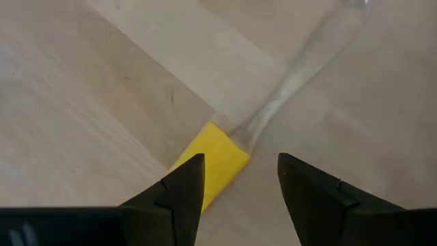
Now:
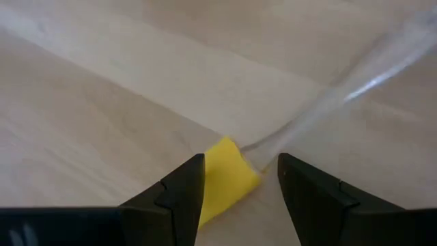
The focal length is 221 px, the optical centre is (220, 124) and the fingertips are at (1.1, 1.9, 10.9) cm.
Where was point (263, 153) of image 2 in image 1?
[249, 135]
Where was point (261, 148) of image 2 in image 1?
[247, 130]
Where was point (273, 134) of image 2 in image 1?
[254, 114]
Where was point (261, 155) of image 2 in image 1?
[248, 137]
